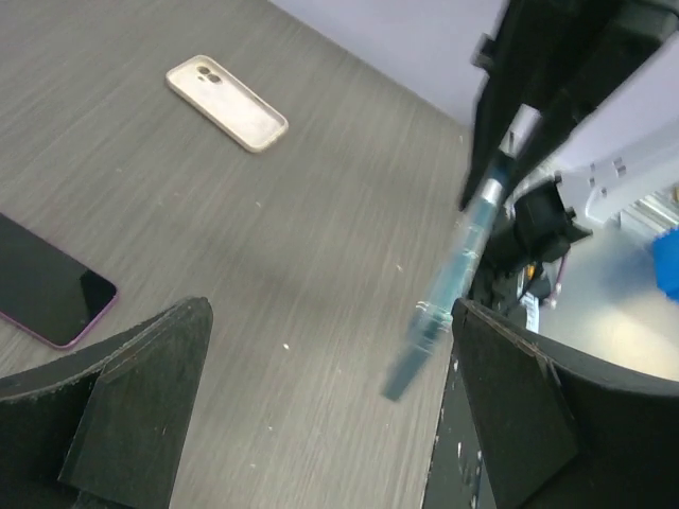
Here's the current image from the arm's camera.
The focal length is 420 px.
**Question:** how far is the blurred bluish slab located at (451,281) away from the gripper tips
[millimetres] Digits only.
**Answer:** 53

